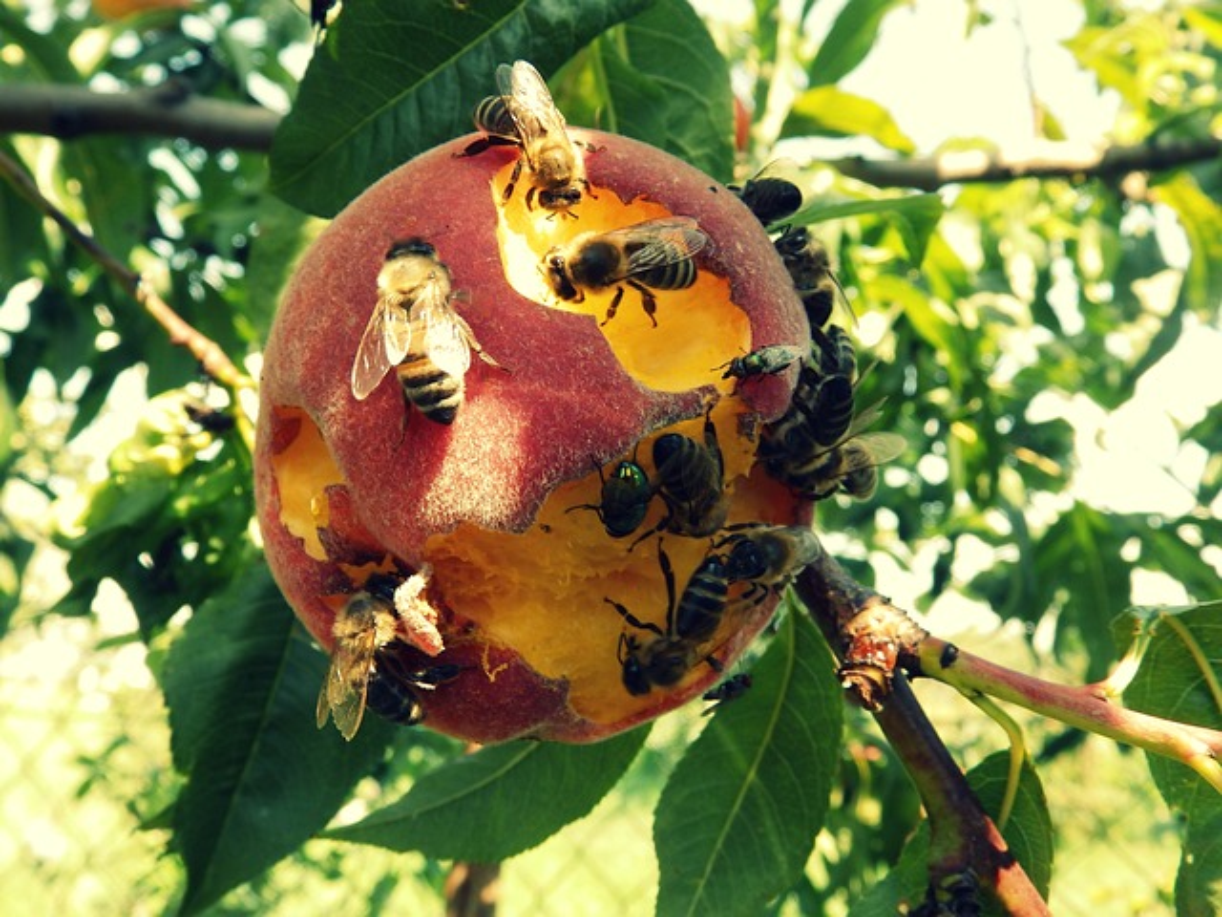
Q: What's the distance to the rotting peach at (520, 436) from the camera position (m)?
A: 0.143 meters
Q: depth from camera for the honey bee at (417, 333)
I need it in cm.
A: 14.0 centimeters
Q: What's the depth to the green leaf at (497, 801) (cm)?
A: 18.8 centimeters
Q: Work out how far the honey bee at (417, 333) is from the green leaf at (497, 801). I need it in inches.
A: 2.5 inches
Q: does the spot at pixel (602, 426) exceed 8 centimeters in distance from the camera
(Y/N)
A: Y
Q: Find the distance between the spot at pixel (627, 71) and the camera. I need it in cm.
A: 19.6 centimeters
